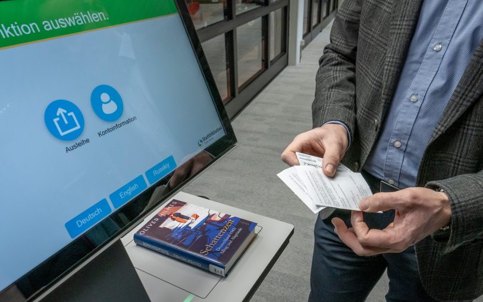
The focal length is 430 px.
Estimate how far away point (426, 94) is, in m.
0.745
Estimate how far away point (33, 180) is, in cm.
46.8
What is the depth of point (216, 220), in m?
0.734
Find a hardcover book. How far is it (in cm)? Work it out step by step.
Pixel: (197, 235)
Opposite edges: (137, 230), (248, 244)
Size in pixels = √((248 − 137)² + (244 − 230)²) = 112 px
Physical size ≈ 18.0 cm
Depth = focal length × physical size / size in pixels = 430 × 18.0 / 112 = 69.1 cm
